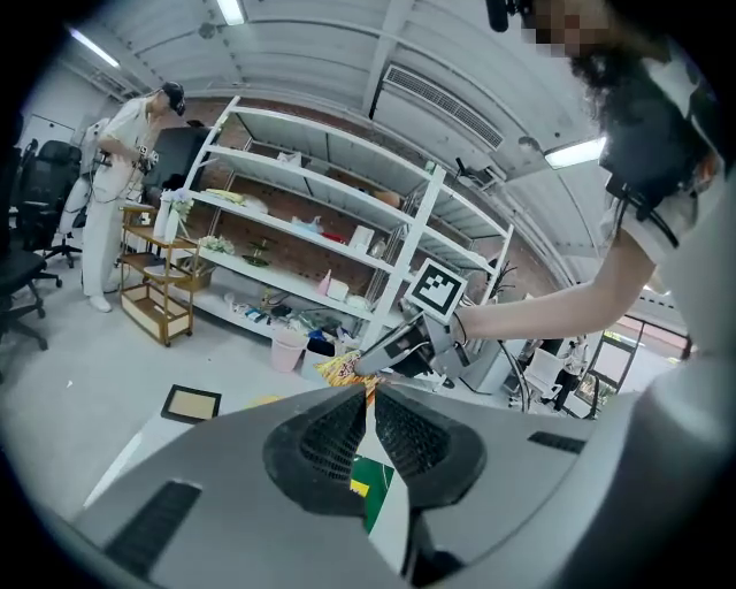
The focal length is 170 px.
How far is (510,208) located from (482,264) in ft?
4.12

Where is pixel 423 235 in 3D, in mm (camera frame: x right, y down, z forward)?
(467, -538, 1434)

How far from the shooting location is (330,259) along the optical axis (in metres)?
1.85

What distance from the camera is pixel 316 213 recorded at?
171.8 centimetres

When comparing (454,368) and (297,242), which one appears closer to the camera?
(454,368)

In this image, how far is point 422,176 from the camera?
121.6 centimetres

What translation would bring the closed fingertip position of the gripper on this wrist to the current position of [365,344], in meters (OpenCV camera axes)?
(-0.050, 0.345, 1.312)

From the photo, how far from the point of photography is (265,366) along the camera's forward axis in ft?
3.69

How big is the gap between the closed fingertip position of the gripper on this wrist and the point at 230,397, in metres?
1.14

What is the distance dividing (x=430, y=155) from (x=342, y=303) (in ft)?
6.36

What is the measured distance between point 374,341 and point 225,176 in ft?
7.95

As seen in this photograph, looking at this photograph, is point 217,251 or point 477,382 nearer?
point 217,251

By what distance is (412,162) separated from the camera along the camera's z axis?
1761mm

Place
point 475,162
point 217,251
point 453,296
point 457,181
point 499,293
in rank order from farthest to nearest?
point 499,293 → point 457,181 → point 475,162 → point 217,251 → point 453,296

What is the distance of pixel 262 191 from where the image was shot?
1.55 metres

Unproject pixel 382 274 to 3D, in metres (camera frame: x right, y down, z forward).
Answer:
(0.136, -0.251, 1.918)

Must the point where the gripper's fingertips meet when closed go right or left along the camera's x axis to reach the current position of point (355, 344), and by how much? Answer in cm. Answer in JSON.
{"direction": "left", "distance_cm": 12.6}

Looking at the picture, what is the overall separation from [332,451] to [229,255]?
1722mm

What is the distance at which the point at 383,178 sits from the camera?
5.176 ft

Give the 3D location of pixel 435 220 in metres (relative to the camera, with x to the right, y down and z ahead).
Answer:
(0.784, -0.924, 1.928)

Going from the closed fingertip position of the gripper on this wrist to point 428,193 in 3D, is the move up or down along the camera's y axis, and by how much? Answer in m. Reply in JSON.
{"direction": "up", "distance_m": 0.882}

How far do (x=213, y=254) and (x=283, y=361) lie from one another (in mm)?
1012

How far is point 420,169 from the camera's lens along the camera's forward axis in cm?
119.5

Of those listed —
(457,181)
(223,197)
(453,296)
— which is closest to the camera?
(453,296)

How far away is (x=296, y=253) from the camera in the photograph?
177.1 cm

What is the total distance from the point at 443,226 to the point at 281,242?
189.3 centimetres

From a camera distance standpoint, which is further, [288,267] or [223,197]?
[288,267]
